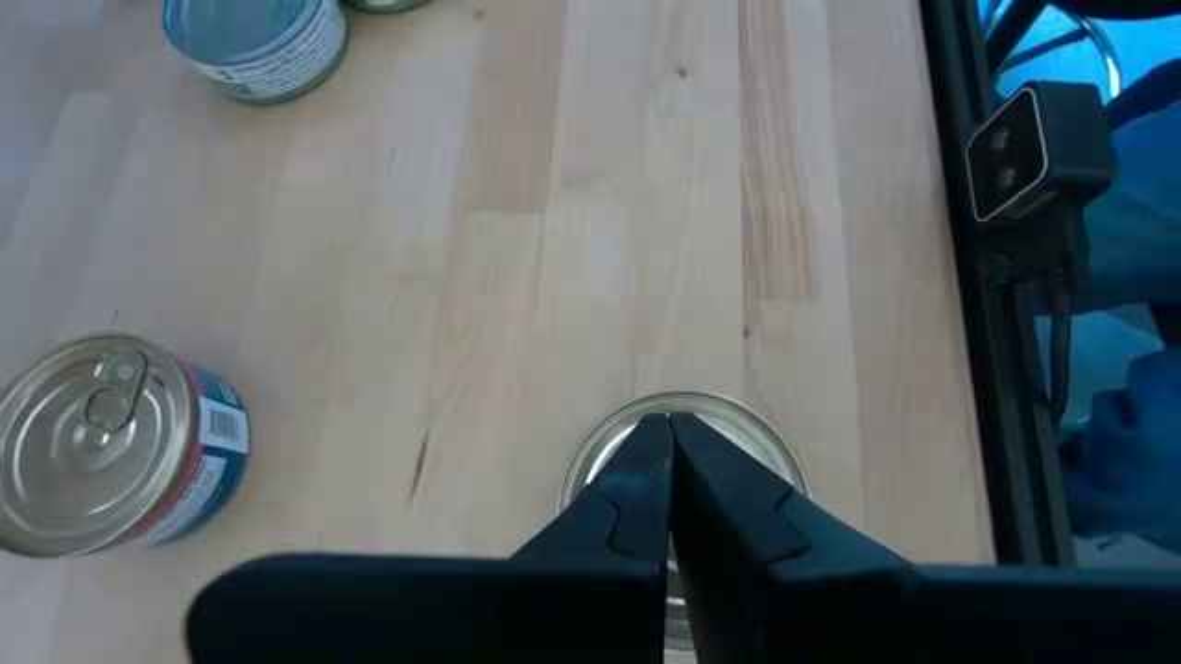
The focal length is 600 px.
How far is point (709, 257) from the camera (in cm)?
27.6
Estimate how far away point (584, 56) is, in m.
0.318
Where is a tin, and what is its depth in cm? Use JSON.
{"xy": [124, 423], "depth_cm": 22.5}
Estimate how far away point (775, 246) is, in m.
0.275
